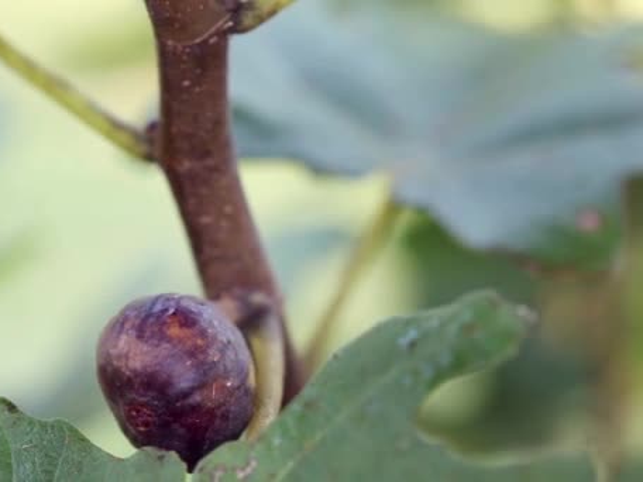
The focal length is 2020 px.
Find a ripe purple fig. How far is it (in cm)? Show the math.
Position in the image: (176, 375)
Endpoints: (129, 305), (222, 443)
Span in pixels = √((222 − 129)² + (443 − 305)²) = 166 px
Real span ≈ 4.0 cm
Depth = focal length × real span / span in pixels = 2020 × 4.0 / 166 = 48.7 cm
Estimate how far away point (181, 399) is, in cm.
48.3
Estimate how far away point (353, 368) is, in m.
0.45
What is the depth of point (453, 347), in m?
0.45
